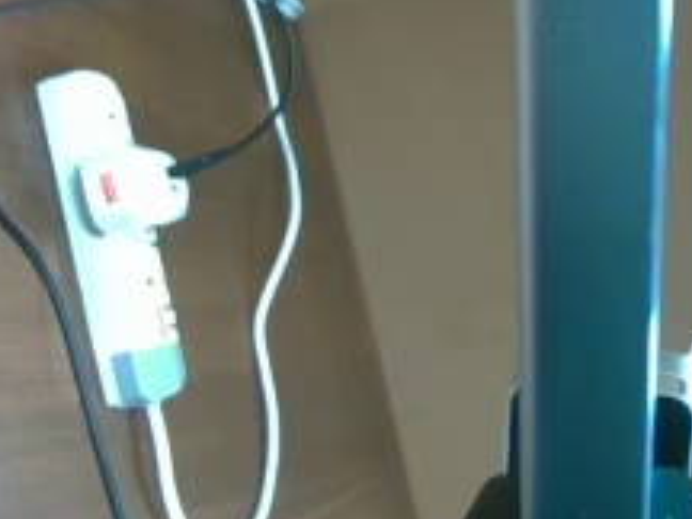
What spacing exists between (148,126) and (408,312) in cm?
36.4

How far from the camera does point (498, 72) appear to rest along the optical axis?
100.7 centimetres

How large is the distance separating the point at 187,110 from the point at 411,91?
0.282 metres

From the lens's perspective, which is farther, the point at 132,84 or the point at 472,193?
the point at 472,193

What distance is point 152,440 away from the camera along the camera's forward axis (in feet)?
2.251

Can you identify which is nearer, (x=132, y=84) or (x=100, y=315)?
(x=100, y=315)

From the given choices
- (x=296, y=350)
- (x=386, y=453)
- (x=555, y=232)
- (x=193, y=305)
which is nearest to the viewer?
(x=555, y=232)

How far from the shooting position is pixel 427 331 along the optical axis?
104.0 cm

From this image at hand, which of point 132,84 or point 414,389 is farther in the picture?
point 414,389

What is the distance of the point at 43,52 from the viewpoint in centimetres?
68.9

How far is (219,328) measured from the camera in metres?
0.794

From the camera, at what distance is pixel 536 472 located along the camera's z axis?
68mm

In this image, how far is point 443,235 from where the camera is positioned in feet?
3.380

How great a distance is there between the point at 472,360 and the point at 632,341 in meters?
0.972

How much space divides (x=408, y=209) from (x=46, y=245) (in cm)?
46.2

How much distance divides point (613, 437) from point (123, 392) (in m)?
0.611

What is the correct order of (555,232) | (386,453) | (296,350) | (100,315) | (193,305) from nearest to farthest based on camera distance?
(555,232) → (100,315) → (193,305) → (296,350) → (386,453)

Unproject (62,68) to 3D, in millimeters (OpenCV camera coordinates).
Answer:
(-173, -122, 702)

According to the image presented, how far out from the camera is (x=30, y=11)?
0.686 metres

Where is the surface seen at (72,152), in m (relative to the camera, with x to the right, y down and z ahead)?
(-0.156, -0.065, 0.660)

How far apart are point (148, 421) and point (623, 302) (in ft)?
2.110

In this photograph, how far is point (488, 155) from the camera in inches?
39.83

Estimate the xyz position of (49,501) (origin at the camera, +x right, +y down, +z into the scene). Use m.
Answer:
(-0.146, 0.123, 0.597)
